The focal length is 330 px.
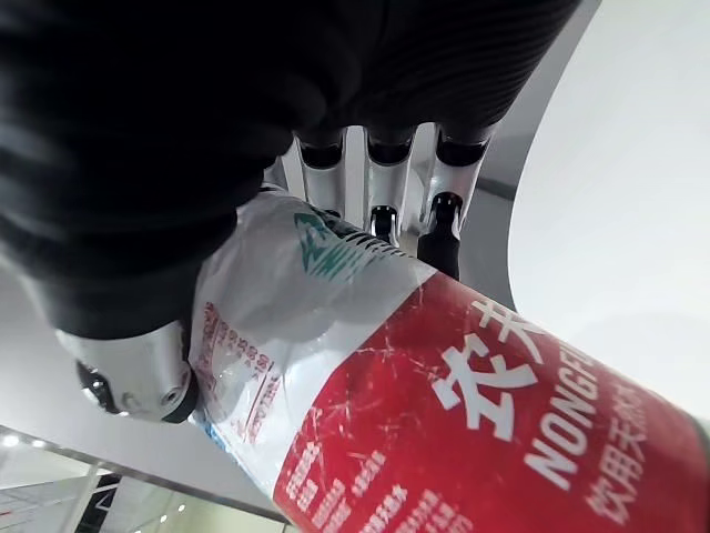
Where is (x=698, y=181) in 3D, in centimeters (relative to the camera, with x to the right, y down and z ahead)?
(21.7, -6.1, 20.1)

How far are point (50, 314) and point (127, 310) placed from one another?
1.4 cm

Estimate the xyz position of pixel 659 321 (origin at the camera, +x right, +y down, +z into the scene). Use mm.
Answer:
(188, 24, 199)

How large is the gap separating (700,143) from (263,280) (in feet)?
0.936

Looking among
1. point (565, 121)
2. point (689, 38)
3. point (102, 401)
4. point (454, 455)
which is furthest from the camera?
point (565, 121)

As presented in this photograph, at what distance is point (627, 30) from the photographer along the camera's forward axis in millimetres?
315

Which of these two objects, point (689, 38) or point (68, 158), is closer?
point (68, 158)

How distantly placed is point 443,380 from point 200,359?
63 millimetres

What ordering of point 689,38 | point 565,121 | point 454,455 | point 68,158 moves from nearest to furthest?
point 68,158 → point 454,455 → point 689,38 → point 565,121

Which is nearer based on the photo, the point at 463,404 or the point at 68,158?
the point at 68,158

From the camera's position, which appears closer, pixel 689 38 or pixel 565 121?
pixel 689 38

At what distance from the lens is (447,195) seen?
0.133m

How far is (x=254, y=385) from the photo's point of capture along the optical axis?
0.263 ft

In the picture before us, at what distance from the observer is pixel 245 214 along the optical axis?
9.4cm

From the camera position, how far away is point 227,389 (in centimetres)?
8.5

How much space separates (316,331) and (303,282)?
1.3 cm

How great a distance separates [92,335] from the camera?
0.220 ft

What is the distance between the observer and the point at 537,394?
2.55 inches

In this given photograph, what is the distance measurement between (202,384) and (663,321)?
0.823ft

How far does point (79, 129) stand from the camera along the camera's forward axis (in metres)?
0.039

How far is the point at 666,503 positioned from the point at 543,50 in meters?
0.083

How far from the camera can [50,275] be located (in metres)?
0.053

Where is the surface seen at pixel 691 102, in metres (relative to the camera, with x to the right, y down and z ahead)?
(0.233, -0.120, 0.218)
